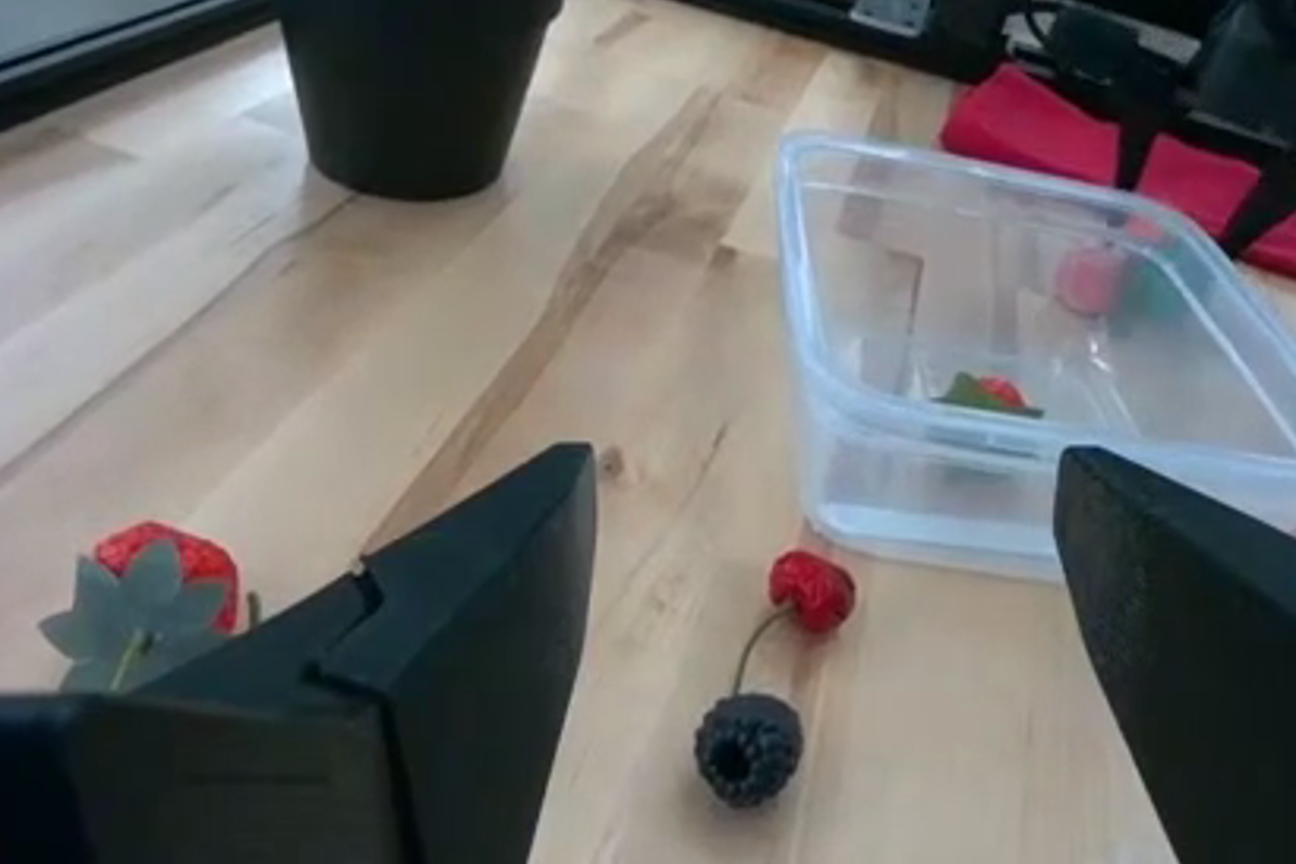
- Which side of the image centre is crowded by the red cloth at (1020,127), left or right? Return JSON.
- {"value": "right"}
- Taking x to grow rightward, would the offset dx = x_centre - x_object for the red cloth at (1020,127) be positive or negative? Return JSON.
- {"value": "negative"}
